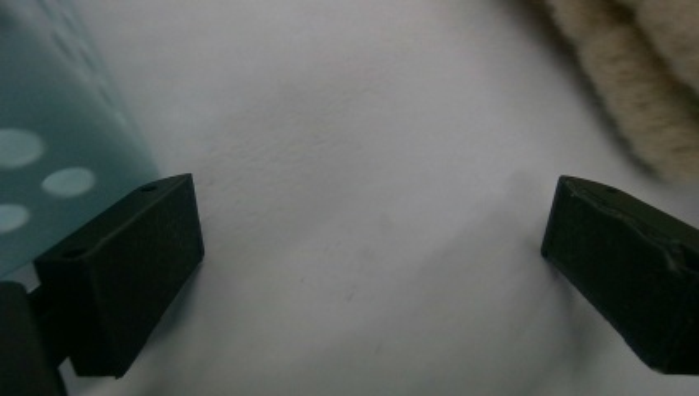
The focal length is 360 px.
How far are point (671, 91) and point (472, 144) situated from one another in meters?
0.06

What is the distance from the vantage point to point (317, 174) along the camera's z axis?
10.6cm

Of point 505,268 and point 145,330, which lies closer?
point 145,330

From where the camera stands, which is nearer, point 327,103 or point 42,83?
point 42,83

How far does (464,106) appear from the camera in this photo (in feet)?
0.39

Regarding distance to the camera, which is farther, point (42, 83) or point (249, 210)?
point (249, 210)

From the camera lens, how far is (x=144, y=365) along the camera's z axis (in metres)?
0.09

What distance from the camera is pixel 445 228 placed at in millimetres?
100

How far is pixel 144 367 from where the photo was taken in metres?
0.09

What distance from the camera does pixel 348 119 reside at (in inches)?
4.52

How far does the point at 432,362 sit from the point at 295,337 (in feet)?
0.11

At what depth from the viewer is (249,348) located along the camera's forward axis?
0.09 m

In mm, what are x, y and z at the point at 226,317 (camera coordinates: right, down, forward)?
(-30, 30, 89)

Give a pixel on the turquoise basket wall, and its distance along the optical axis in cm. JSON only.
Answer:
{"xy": [51, 157], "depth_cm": 7.3}

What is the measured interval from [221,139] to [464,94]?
3.18 inches

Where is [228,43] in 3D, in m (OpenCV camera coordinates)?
(-0.043, -0.055, 0.127)

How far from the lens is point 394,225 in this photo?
0.10m

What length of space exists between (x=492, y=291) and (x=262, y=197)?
68 mm
